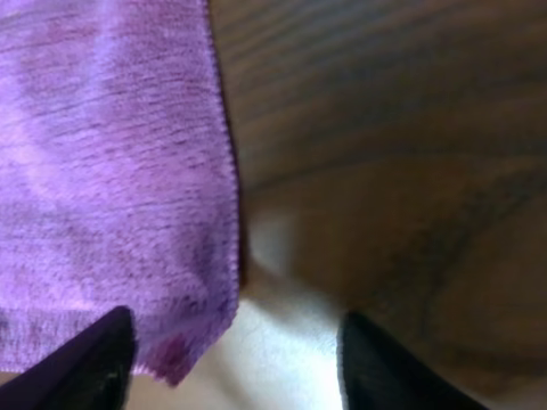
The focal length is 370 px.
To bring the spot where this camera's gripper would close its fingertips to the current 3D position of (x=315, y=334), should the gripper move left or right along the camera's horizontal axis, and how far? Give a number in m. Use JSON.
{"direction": "right", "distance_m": 0.022}

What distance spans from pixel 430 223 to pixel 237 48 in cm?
6.9

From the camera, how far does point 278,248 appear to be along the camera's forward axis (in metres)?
0.11

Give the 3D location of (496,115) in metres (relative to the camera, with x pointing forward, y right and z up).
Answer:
(0.088, 0.050, 0.020)

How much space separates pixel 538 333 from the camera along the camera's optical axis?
9.1 cm

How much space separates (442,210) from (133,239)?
0.302 ft

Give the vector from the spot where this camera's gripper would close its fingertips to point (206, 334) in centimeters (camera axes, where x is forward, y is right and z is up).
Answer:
(1.3, -1.0, -0.4)

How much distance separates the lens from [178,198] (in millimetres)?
113

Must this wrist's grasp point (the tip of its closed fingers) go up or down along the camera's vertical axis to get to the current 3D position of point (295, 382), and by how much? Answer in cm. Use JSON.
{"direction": "down", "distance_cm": 1.9}

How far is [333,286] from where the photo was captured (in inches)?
4.11

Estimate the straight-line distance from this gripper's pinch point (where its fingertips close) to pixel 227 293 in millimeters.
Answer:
19

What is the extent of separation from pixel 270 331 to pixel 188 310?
0.090 ft

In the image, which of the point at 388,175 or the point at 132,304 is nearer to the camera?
the point at 388,175

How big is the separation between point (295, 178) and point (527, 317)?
2.50 inches

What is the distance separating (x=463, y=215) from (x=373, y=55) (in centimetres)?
4.5

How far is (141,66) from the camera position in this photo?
0.363 ft

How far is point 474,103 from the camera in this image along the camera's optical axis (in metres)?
0.09

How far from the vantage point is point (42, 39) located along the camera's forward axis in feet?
0.39

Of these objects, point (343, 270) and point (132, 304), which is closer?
point (343, 270)

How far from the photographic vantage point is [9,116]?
12.5cm

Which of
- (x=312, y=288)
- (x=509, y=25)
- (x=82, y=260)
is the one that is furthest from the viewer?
(x=82, y=260)

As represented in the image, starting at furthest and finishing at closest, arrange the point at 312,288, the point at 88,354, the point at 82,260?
the point at 82,260, the point at 312,288, the point at 88,354

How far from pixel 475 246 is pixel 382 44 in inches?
2.11

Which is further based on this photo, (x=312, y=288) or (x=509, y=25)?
(x=312, y=288)

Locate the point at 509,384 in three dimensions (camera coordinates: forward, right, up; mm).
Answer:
(94, 56, -43)

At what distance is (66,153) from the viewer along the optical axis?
123mm

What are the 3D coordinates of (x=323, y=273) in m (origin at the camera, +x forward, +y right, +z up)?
(0.105, 0.014, -0.019)
